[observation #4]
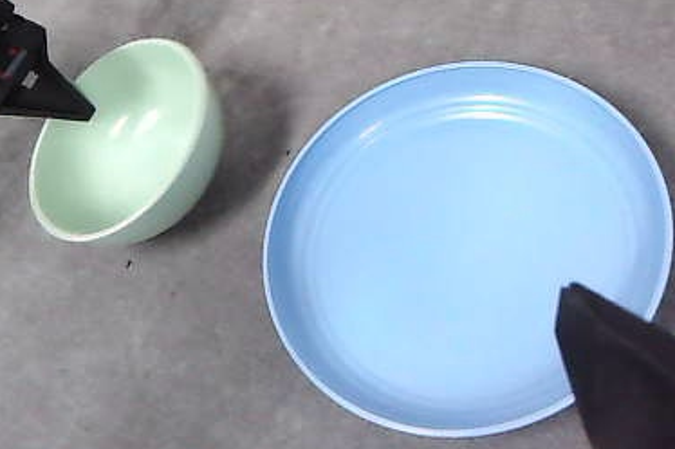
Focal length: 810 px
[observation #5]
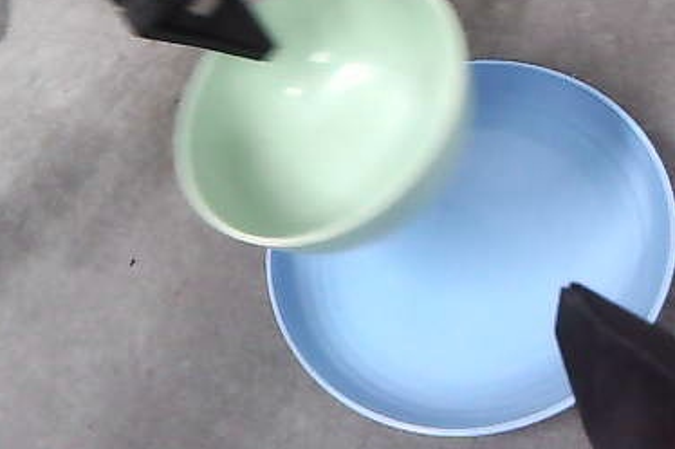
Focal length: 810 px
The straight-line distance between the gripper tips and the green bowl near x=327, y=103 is 0.297 metres.
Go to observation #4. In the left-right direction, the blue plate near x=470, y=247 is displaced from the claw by 0.106 metres to the right.
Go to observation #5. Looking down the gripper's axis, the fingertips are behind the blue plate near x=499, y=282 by 0.235 metres.
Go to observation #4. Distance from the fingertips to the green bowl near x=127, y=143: 0.416 metres.
